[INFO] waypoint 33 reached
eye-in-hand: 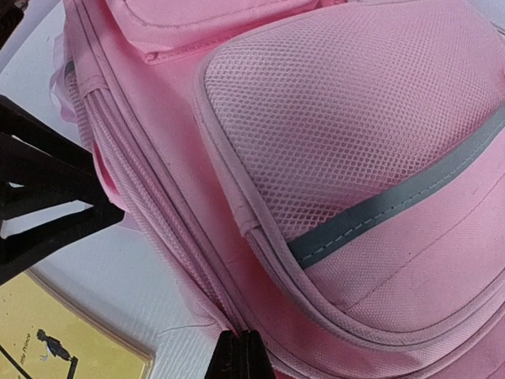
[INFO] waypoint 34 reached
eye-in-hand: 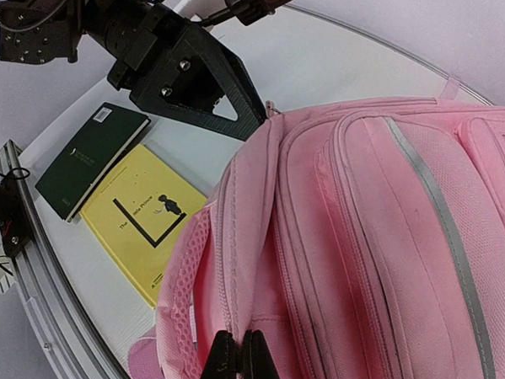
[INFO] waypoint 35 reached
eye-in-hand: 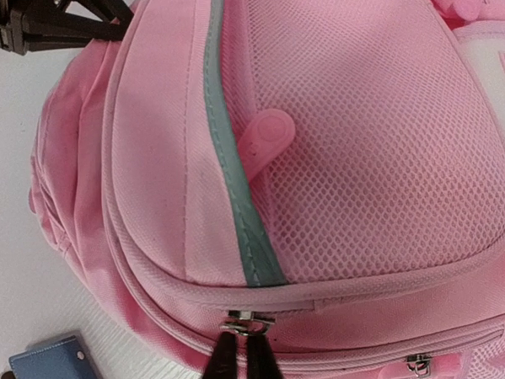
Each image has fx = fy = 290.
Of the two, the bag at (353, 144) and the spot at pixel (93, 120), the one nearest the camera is the bag at (353, 144).
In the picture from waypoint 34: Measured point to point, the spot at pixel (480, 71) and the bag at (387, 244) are 52 centimetres apart.
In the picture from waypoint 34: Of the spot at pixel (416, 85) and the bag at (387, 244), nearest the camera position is the bag at (387, 244).
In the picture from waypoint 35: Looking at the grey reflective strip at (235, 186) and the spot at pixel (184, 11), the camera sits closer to the grey reflective strip at (235, 186).
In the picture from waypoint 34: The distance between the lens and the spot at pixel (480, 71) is 41 centimetres.
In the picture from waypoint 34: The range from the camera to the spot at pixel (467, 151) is 21 centimetres.
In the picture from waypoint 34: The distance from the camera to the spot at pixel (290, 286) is 14 centimetres.
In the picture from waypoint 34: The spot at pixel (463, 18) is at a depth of 36 centimetres.
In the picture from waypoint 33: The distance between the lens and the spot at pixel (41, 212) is 22 centimetres.
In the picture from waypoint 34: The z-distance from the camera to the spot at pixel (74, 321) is 32 centimetres.
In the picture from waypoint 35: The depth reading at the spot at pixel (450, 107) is 10 centimetres.
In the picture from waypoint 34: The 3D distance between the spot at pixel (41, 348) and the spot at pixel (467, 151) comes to 57 centimetres.
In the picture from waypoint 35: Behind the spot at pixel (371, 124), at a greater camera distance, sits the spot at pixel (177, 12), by 3 centimetres.
